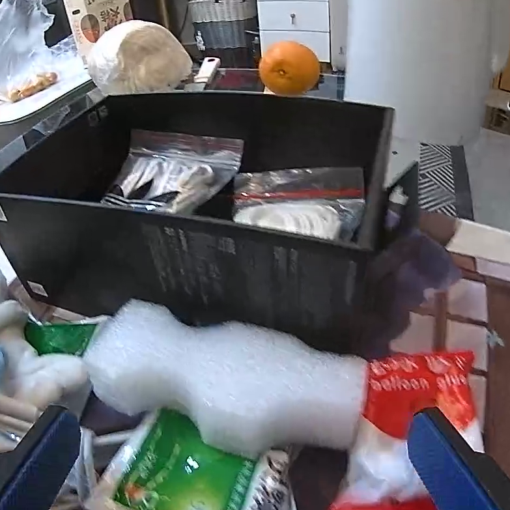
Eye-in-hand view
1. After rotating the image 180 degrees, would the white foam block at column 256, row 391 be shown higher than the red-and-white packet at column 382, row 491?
no
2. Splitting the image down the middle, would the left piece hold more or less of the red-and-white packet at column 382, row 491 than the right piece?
less
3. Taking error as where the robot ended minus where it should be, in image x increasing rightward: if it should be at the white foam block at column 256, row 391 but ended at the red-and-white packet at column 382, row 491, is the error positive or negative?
positive
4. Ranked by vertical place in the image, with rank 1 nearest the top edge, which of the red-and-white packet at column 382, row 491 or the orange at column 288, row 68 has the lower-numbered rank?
the orange
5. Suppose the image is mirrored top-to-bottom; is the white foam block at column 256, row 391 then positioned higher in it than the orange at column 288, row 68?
yes
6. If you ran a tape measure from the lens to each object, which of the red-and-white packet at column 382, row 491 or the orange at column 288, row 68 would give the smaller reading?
the red-and-white packet
